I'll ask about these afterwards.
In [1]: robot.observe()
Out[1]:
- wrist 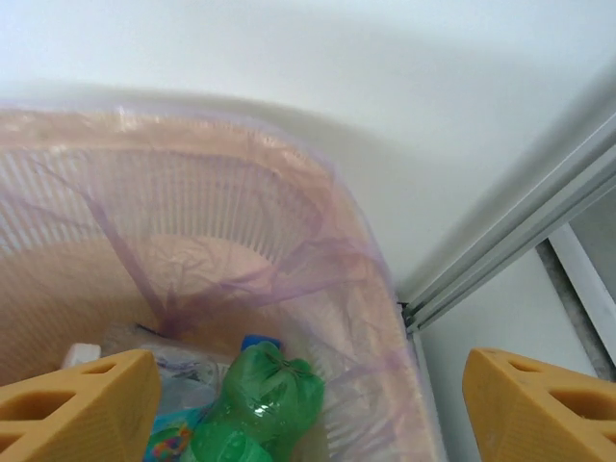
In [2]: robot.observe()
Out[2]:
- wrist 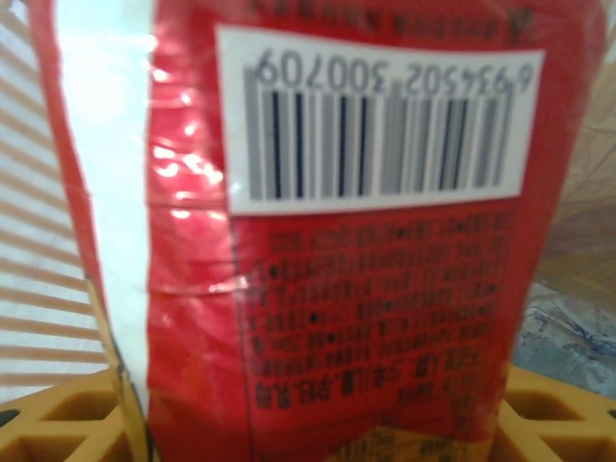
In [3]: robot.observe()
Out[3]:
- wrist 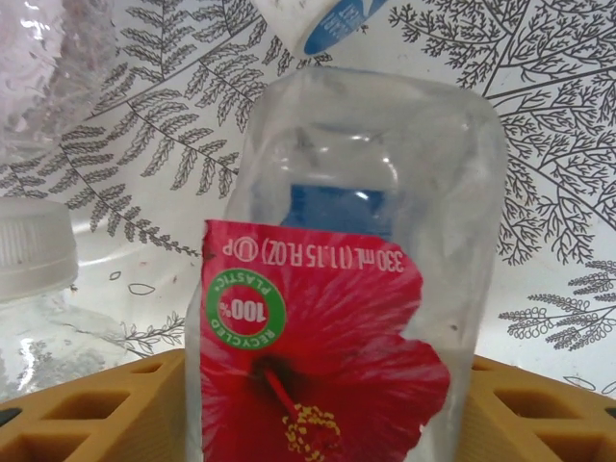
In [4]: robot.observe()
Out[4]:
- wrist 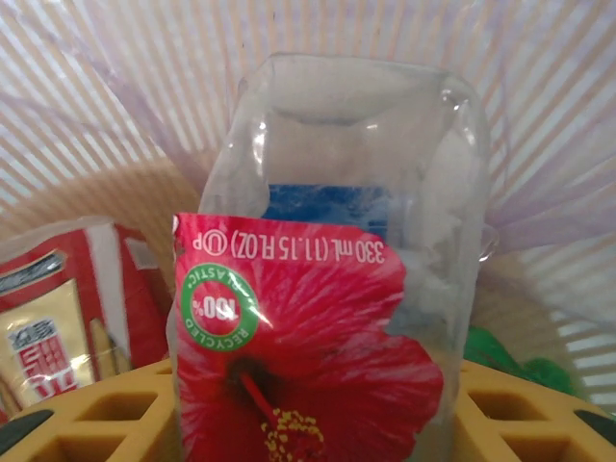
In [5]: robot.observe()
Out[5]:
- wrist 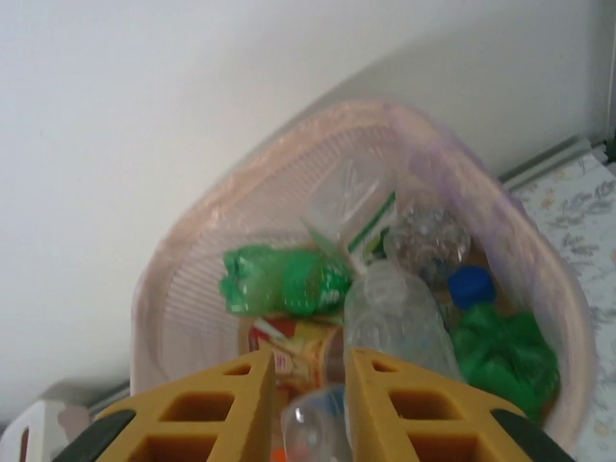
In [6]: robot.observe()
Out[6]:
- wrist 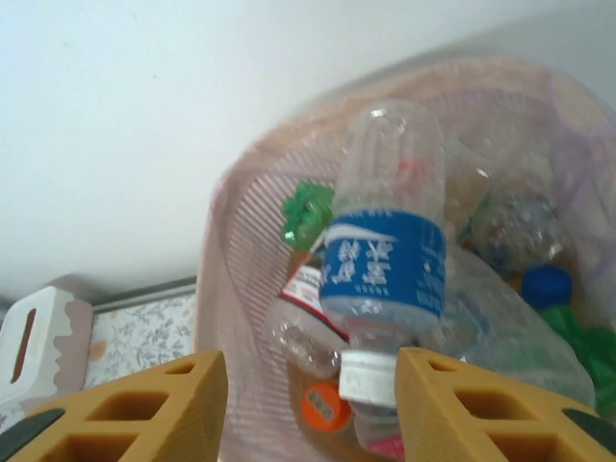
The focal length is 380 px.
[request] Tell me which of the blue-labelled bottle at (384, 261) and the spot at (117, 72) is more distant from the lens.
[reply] the spot at (117, 72)
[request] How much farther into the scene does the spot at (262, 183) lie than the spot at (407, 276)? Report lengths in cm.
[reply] 12.0 cm
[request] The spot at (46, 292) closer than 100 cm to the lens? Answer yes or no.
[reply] yes
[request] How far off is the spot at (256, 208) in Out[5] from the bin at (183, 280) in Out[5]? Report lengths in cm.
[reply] 8.4 cm
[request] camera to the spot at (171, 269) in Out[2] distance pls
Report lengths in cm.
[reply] 4.4 cm
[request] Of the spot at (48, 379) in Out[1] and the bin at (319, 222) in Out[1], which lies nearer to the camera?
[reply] the spot at (48, 379) in Out[1]
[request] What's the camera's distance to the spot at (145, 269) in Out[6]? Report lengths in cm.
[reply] 68.2 cm
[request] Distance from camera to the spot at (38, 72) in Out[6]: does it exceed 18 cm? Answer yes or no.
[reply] yes
